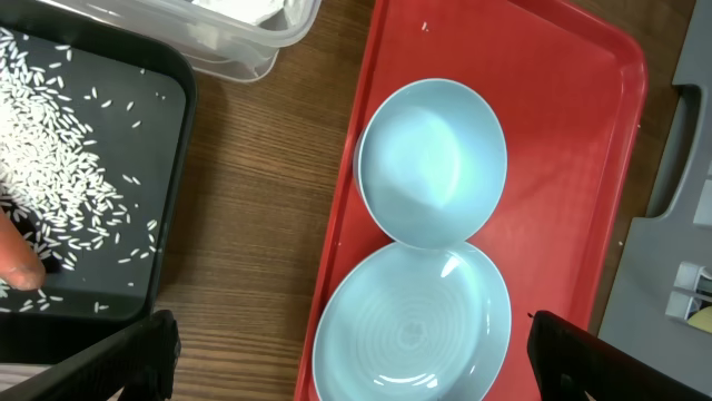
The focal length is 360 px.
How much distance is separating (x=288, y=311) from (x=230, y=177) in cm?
11.1

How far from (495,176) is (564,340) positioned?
0.698 feet

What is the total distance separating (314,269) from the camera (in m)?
0.283

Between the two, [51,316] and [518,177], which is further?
[518,177]

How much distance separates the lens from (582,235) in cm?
37.6

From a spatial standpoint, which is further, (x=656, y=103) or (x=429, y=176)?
(x=656, y=103)

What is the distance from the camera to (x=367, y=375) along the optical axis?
12.03 inches

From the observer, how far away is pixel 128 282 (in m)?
0.237

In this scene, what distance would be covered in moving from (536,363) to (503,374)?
31.7 cm

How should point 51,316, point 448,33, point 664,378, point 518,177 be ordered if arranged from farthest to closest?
point 518,177
point 448,33
point 51,316
point 664,378

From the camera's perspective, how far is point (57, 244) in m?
0.221

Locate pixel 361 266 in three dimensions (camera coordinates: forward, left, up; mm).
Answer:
(286, -4, -51)

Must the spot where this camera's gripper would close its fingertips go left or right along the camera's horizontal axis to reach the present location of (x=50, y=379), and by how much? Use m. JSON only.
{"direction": "left", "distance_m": 0.051}

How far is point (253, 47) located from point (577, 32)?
310mm

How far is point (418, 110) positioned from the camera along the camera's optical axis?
285 mm

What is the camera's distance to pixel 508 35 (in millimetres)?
317

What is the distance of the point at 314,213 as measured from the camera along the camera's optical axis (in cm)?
27.8

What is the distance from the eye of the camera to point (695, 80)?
0.377m

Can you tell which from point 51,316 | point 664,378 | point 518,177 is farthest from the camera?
point 518,177

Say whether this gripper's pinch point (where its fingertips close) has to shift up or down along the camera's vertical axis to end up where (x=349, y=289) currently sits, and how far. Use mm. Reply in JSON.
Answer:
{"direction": "down", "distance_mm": 36}

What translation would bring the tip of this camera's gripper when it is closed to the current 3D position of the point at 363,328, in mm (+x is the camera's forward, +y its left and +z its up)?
(204, -7, -71)

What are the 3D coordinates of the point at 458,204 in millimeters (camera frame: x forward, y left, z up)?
(298, -85, -2)

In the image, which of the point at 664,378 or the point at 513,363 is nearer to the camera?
the point at 664,378

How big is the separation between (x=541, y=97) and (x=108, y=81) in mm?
348

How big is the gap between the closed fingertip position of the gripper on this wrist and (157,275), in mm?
182

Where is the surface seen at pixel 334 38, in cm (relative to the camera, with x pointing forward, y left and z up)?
(26.7, 1.6, 12.1)

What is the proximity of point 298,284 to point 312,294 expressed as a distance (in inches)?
0.55
